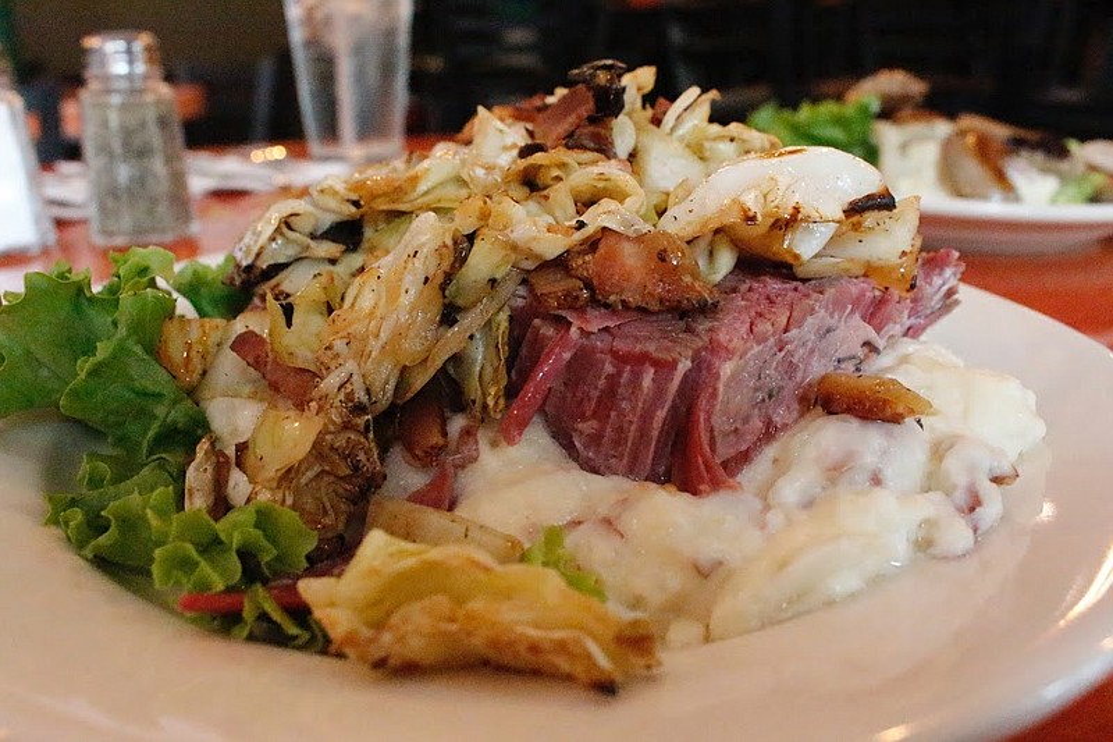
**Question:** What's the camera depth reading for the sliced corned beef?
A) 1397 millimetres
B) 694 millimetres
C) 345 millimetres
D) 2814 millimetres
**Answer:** C

